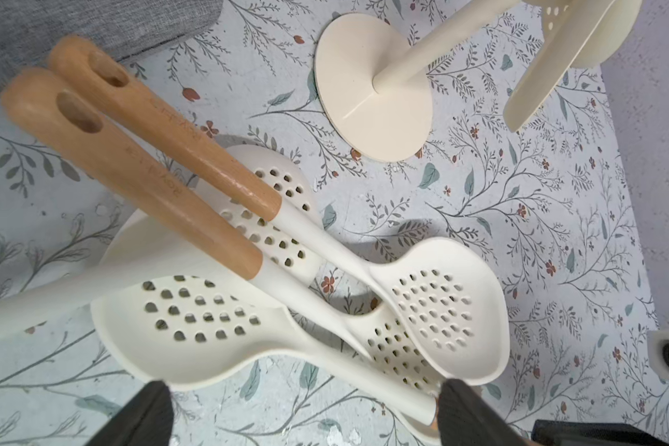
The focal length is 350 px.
Looking at the gripper, is the handle at pixel (98, 78) off to its left or its right?
A) right B) left
B
What advance is still needed to bring the fingertips level with the handle at pixel (98, 78)?
A) 6.8 inches B) 14.0 inches C) 3.3 inches D) 1.6 inches
C
